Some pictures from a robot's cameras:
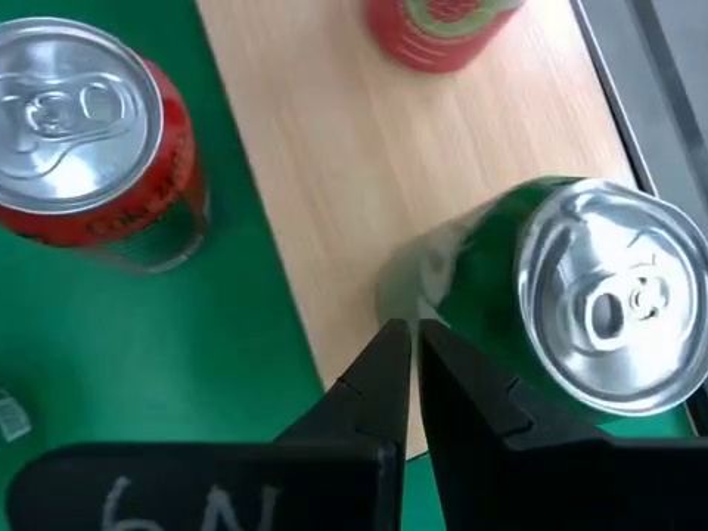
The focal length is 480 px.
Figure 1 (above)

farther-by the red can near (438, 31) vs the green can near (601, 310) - 8.8 cm
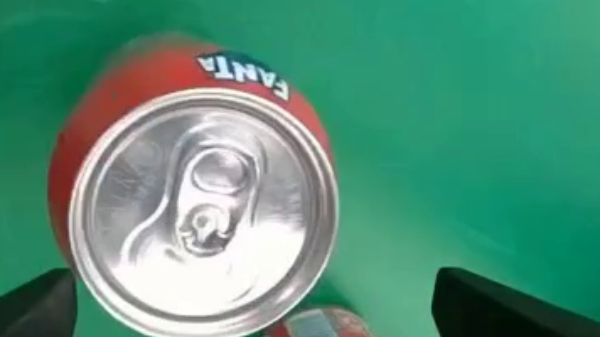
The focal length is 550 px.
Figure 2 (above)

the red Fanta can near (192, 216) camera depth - 10.8 cm
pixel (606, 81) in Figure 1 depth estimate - 28.9 cm
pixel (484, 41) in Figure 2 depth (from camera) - 24.6 cm
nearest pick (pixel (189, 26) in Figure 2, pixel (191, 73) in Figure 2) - pixel (191, 73) in Figure 2
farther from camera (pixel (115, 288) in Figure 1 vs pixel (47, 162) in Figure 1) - pixel (115, 288) in Figure 1
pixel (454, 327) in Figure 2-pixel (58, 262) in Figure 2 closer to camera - pixel (454, 327) in Figure 2
